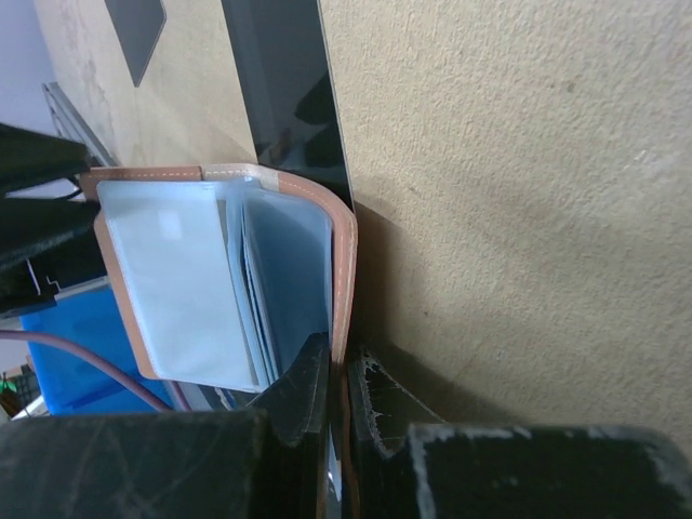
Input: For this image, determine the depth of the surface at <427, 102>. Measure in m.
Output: 0.095 m or so.
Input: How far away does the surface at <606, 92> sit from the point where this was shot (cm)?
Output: Approximately 6.8 cm.
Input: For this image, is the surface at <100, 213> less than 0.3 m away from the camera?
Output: Yep.
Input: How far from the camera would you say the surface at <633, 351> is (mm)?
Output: I'd say 76 mm.
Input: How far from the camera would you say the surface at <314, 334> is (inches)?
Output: I'd say 5.8 in.
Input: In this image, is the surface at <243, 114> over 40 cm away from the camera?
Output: Nope.
